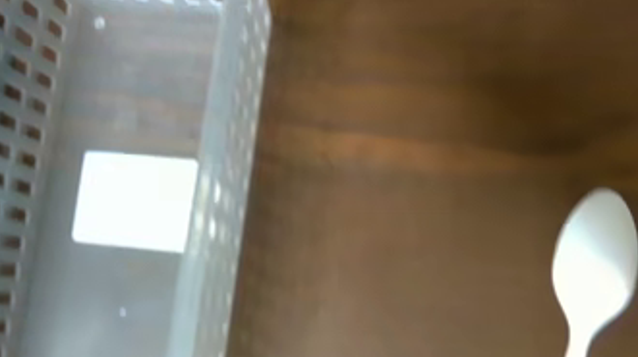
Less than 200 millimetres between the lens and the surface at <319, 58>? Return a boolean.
False
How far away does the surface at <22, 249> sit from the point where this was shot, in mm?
304
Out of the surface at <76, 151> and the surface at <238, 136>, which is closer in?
surface at <238, 136>
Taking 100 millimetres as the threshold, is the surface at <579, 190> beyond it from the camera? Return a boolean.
True
